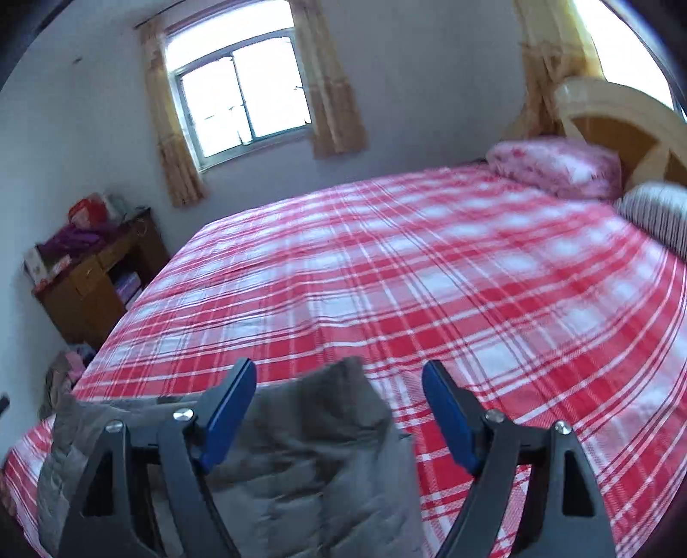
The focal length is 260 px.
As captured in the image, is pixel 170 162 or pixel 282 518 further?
pixel 170 162

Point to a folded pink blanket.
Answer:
[558, 168]

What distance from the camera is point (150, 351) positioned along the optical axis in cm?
41.2

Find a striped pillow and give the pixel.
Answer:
(657, 215)

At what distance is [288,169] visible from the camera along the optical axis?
1781 millimetres

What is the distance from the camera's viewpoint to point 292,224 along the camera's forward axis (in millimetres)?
810

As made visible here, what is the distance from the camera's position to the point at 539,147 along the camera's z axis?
26.27 inches

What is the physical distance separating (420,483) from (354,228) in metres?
0.59

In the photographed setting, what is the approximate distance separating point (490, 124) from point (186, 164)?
2.43 m

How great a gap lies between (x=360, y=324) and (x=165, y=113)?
2.13m

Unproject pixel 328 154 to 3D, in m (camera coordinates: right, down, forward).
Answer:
(-0.039, -0.993, 1.689)

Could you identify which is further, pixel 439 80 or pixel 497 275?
pixel 439 80

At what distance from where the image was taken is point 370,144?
168.6 cm

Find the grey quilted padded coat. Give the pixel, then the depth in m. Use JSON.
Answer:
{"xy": [309, 464], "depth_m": 0.185}

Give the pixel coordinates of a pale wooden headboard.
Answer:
(623, 116)

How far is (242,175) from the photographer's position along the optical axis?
1768 mm

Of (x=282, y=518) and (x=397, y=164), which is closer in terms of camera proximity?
(x=282, y=518)

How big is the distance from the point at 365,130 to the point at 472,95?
967mm

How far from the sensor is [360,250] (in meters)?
0.55

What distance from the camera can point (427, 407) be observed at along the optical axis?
0.782ft

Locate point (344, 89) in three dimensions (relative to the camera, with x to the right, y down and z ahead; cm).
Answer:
(6.8, -139.3, 139.9)

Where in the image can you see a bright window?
(243, 95)

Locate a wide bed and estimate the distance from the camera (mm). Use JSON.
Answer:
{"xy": [430, 275], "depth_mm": 420}
